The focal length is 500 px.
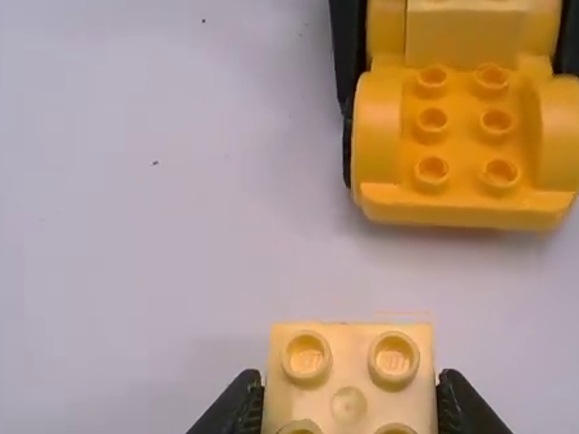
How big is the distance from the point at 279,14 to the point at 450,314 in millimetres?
137

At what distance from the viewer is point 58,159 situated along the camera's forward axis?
170mm

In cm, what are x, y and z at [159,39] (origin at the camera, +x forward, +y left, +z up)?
(19.9, 5.0, 6.9)

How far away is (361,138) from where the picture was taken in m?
0.12

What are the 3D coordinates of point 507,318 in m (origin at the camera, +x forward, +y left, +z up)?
(0.122, -0.055, -0.026)

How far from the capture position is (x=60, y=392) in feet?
0.42

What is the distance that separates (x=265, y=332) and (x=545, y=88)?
93 millimetres

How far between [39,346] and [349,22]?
0.12 meters

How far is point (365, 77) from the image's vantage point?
13.1cm

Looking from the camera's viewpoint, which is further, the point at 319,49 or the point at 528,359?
the point at 319,49

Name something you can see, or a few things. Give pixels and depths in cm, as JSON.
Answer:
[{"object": "loose pale yellow block", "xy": [347, 420], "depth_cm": 8.9}]

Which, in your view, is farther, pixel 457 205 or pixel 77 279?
pixel 77 279

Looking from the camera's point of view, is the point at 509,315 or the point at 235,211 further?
the point at 235,211

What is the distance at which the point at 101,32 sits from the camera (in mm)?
205

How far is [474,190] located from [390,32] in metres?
0.05

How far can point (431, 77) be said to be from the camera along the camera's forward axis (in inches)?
5.24

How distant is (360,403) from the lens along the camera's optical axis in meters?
0.09

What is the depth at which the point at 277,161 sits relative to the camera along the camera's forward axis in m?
0.16
